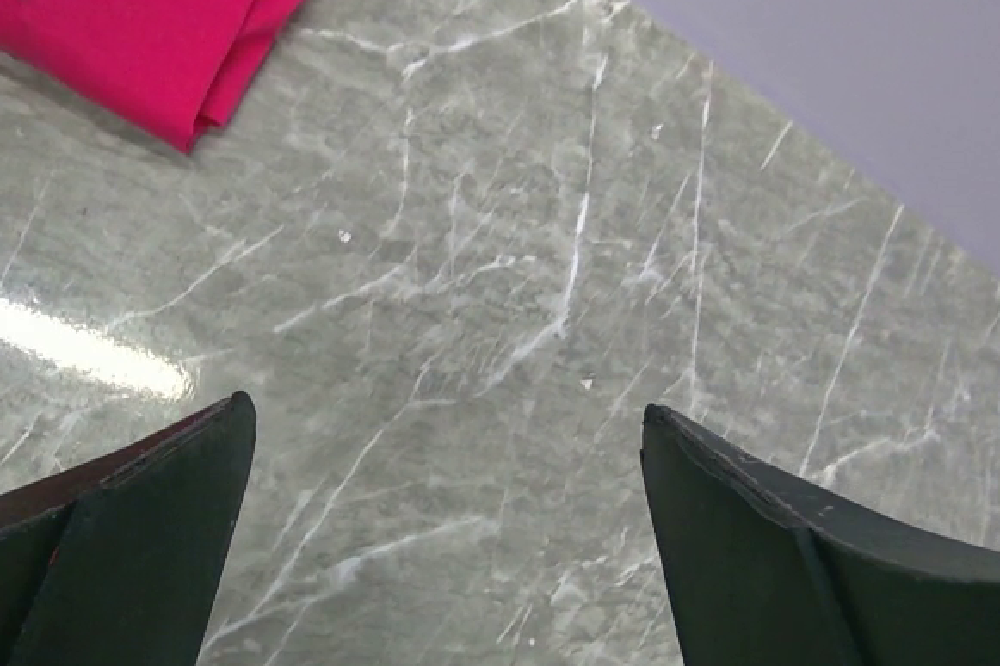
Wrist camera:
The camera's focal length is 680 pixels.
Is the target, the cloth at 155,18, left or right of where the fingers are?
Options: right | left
left
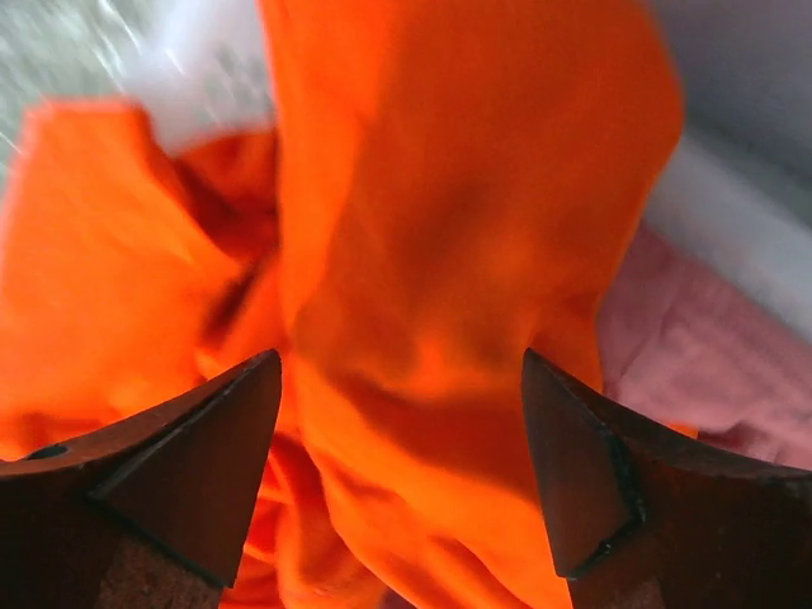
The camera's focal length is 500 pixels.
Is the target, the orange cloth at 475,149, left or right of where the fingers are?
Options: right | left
right
